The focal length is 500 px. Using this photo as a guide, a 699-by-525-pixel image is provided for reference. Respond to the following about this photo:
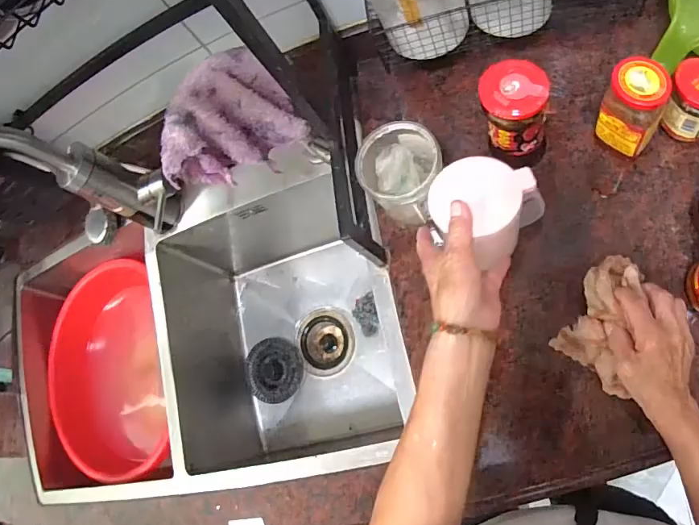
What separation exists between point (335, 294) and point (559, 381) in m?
0.427

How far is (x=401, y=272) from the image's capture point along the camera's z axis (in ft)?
1.832

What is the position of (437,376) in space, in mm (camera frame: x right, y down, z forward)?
(68, 90, 385)

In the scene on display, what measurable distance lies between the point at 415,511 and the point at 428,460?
44 mm

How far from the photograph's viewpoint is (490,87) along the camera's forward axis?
1.396 feet

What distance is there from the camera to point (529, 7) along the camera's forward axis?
0.455 m

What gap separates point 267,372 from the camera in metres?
0.818

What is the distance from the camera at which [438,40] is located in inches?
19.68

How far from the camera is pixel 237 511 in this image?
0.562 m

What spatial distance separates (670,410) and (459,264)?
22.9cm

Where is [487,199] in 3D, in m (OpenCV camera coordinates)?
(0.124, -0.058, 0.438)

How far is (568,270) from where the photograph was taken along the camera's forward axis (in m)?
0.496

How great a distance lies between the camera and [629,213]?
483mm

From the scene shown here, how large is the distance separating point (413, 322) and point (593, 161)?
0.904 feet

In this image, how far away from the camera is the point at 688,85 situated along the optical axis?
0.402m

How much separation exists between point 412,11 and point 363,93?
0.191 m

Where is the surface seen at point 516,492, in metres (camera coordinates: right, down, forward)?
(0.163, 0.241, 0.457)

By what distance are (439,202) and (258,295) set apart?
0.492 metres
